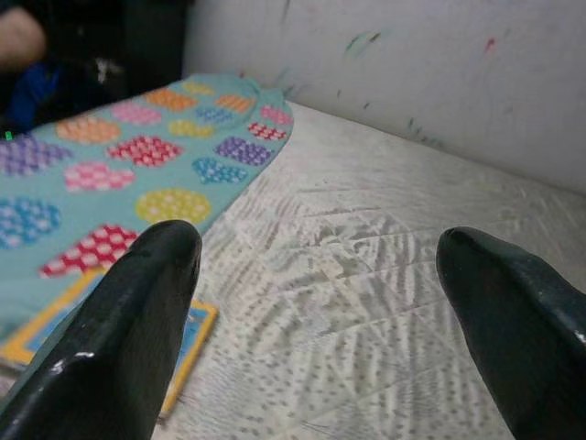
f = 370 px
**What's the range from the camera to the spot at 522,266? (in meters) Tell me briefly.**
Somewhere near 0.07 m.

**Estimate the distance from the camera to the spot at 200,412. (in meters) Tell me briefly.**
Maybe 0.39 m.

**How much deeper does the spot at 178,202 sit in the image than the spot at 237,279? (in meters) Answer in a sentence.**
That's about 0.13 m.

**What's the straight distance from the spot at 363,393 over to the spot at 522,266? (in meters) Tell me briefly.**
About 0.44 m, straight-line.

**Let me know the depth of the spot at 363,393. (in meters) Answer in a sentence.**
Its depth is about 0.45 m.

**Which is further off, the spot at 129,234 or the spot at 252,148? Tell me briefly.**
The spot at 252,148.

